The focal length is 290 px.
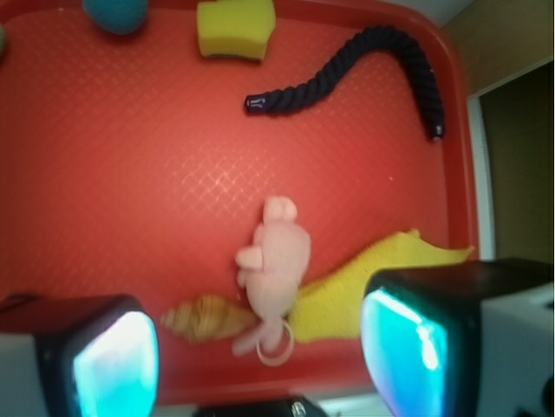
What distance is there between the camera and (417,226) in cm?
23.3

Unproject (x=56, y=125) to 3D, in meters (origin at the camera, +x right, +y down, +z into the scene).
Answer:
(-0.145, -0.061, 0.190)

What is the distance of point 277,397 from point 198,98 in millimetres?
219

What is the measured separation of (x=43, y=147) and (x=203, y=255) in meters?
0.134

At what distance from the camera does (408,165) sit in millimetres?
237

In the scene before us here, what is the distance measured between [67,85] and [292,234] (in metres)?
0.191

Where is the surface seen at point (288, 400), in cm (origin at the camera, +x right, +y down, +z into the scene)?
(1.7, 12.9, 19.0)

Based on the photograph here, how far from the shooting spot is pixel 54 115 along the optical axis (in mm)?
190

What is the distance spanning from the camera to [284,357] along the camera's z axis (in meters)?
0.201

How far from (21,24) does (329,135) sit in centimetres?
25.2

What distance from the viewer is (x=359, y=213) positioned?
8.88 inches

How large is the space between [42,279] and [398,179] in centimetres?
27.6

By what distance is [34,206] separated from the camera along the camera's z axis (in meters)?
0.185

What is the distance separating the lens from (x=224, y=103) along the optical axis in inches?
8.39

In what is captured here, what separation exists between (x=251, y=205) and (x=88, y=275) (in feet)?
0.398

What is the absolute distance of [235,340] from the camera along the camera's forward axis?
194mm

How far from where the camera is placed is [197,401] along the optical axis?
180mm

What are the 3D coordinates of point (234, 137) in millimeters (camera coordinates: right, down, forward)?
(-22, -56, 213)
